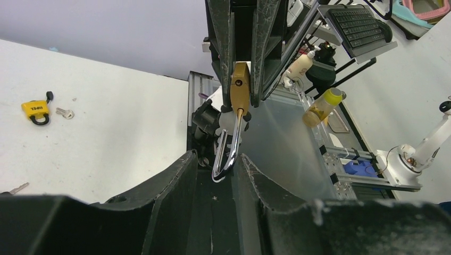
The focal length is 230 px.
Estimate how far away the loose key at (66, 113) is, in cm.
56.8
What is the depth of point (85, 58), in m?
0.733
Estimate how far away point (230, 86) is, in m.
0.161
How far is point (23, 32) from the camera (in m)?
0.699
